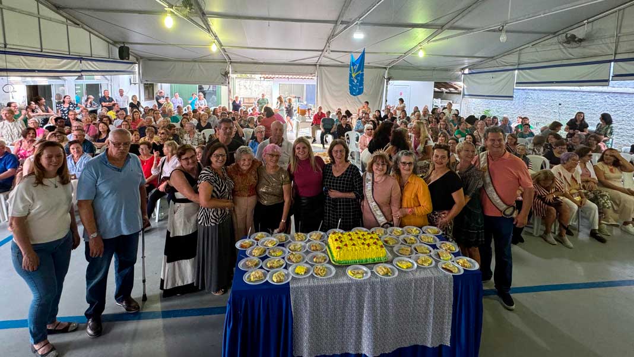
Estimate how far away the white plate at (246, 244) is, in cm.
269.4
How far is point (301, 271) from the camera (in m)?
2.258
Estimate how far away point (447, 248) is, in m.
2.663
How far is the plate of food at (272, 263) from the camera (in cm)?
234.0
